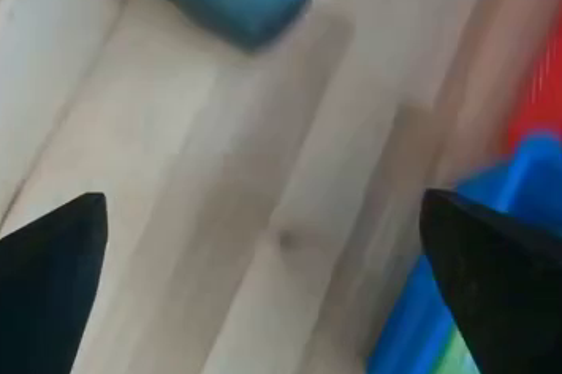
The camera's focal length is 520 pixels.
hand move to the blue basket at (404, 344) = right by 0.049 m, down by 0.070 m, forward by 0.039 m
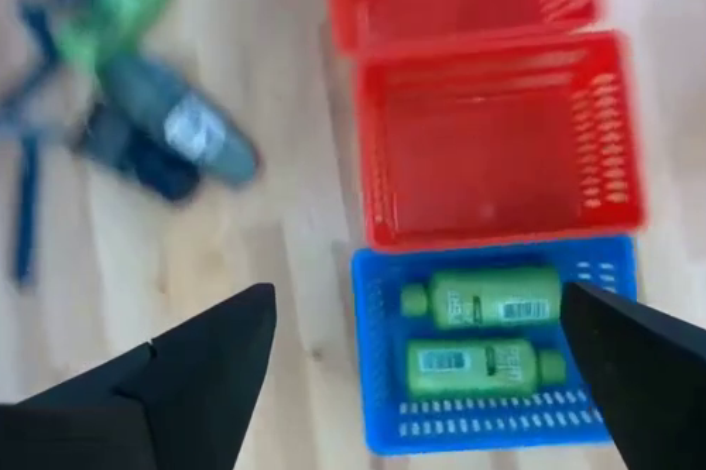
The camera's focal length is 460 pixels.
hand move to the blue basket at (490, 339) = right by 0.056 m, down by 0.111 m, forward by 0.151 m
